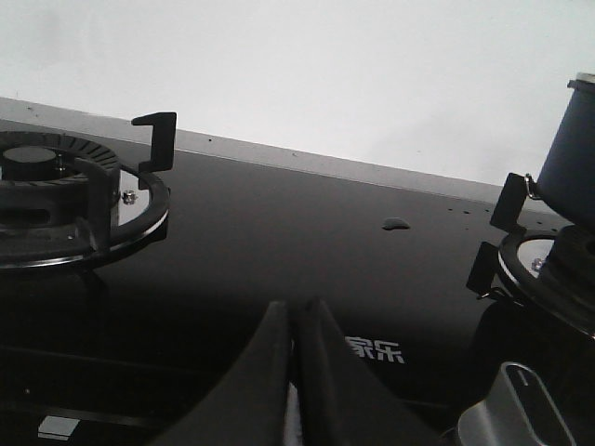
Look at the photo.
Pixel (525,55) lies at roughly 0.534 metres from the camera.
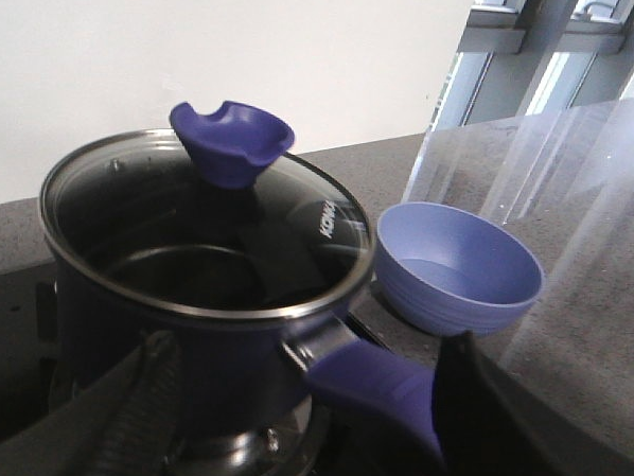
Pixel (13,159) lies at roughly 0.453 metres from the camera.
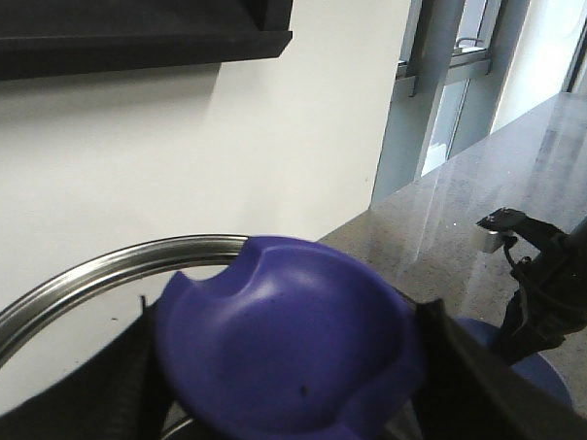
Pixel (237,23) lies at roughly 0.358 metres from the camera.
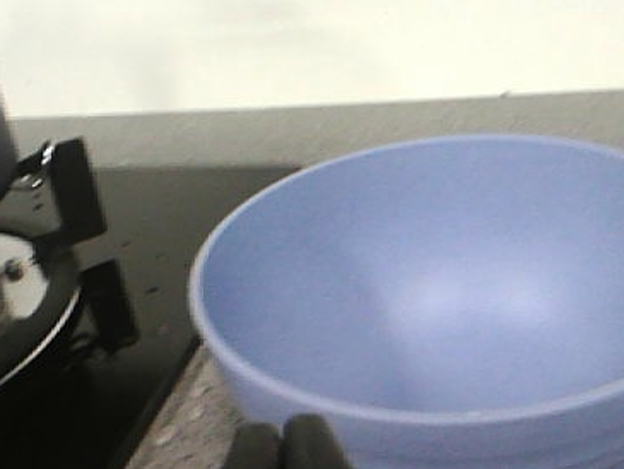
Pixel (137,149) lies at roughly 0.533 metres from the camera.
